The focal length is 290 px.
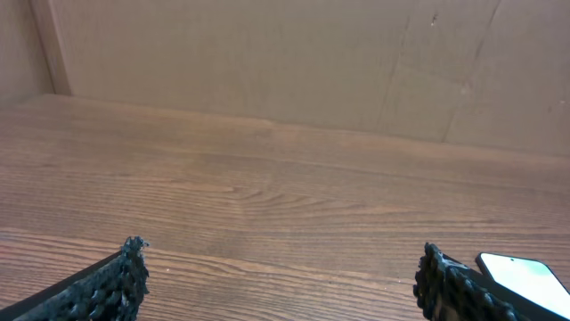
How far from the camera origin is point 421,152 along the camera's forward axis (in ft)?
1.843

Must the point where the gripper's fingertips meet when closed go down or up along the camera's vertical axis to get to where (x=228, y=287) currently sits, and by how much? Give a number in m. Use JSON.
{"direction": "down", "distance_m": 0.085}

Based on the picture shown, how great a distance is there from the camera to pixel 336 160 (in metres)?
0.499

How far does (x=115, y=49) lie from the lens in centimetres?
57.7

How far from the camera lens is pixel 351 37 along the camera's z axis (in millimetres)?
537

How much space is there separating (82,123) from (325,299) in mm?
519

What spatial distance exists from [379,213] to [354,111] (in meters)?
0.277

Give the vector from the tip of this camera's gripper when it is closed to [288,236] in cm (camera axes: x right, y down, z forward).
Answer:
(0.4, 5.3, 23.9)

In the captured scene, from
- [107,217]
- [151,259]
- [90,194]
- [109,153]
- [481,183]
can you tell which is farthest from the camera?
[481,183]

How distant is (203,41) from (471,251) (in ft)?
1.817

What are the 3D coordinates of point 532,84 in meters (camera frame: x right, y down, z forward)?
(0.477, -0.148, 0.554)

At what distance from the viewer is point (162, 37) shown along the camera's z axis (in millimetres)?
560

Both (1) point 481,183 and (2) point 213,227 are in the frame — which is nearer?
(2) point 213,227

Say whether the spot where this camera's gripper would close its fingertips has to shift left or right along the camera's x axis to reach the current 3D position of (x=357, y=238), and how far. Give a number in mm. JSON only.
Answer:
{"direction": "right", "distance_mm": 86}

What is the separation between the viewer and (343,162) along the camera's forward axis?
19.52 inches

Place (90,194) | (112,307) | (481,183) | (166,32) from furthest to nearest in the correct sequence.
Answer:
(166,32) > (481,183) > (90,194) > (112,307)

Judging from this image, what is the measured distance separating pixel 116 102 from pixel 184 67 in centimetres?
18.0

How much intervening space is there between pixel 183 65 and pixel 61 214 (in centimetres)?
36.3

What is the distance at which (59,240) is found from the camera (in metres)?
0.297

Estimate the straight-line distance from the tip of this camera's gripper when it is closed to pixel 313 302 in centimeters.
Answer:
19.8

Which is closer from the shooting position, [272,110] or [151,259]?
[151,259]

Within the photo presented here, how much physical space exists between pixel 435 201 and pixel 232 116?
16.45 inches

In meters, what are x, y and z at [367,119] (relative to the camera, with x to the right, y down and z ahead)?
(0.172, -0.088, 0.610)

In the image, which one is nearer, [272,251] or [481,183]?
[272,251]

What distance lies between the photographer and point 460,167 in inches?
20.74

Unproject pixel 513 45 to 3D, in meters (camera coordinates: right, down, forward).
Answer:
(0.418, -0.211, 0.526)

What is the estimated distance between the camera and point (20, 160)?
16.08 inches
